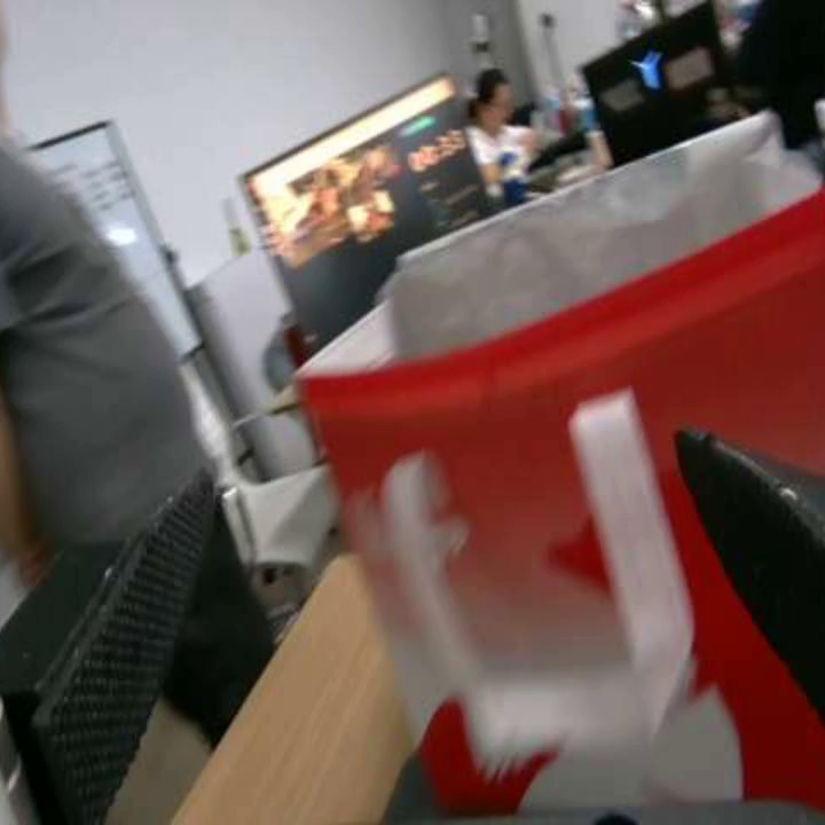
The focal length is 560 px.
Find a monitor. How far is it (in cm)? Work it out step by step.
Pixel: (389, 181)
Edge pixels: (275, 264), (474, 162)
Apparent size = √((474 − 275)² + (264 − 162)²) = 224 px
Actual size ≈ 56.5 cm
Depth = focal length × actual size ÷ apparent size = 560 × 56.5 ÷ 224 = 141.2 cm
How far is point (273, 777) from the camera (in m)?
0.528
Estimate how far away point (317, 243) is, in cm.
134.7
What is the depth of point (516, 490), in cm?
26.5
